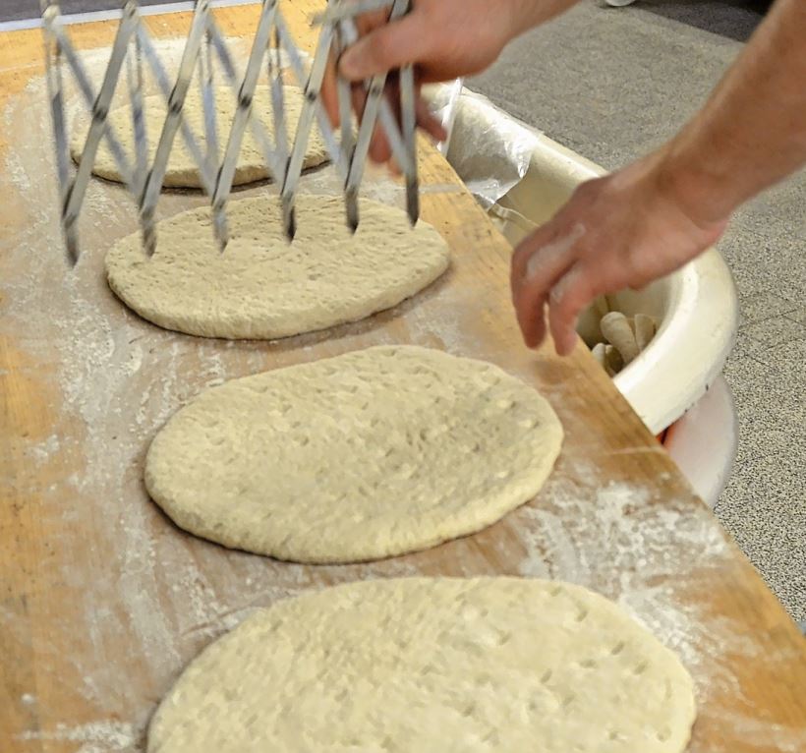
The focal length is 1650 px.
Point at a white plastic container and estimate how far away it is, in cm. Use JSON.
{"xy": [671, 301], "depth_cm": 134.8}
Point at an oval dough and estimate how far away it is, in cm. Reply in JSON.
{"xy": [355, 455], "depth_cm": 108.6}
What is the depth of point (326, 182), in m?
1.462
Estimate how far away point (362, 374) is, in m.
1.159
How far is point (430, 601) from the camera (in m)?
0.970
